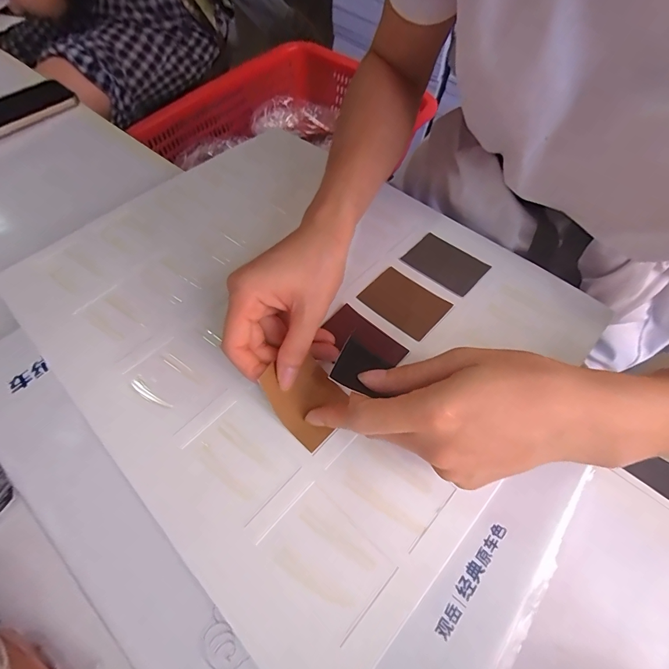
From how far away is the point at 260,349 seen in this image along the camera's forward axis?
0.870 ft

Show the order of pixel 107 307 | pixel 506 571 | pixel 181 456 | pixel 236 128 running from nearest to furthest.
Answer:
pixel 506 571, pixel 181 456, pixel 107 307, pixel 236 128

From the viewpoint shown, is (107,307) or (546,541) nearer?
(546,541)

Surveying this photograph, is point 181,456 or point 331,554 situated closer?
point 331,554

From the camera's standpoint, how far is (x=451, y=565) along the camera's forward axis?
0.216 m

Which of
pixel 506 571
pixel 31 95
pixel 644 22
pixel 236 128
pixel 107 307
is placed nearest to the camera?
pixel 644 22

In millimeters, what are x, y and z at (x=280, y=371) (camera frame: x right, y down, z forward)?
(-38, 26, 256)

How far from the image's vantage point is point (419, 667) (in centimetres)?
19.3

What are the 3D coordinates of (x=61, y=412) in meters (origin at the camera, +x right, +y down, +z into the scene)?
(-0.209, 0.060, 0.279)

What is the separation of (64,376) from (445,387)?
0.291 meters

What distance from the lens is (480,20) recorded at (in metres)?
0.222

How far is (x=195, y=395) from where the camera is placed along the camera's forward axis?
0.278m

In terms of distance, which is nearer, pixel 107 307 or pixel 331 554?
pixel 331 554

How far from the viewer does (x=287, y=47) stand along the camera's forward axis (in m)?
0.721

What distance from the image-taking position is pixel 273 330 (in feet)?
0.904

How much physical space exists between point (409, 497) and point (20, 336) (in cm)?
33.8

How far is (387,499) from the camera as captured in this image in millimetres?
237

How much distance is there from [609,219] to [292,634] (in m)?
0.334

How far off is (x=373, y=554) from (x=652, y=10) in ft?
1.027

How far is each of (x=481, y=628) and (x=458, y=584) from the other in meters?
0.022

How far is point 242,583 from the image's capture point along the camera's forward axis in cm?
21.4

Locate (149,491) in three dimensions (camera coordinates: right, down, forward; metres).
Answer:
(-0.123, 0.104, 0.243)

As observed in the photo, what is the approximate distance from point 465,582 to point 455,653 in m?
0.034
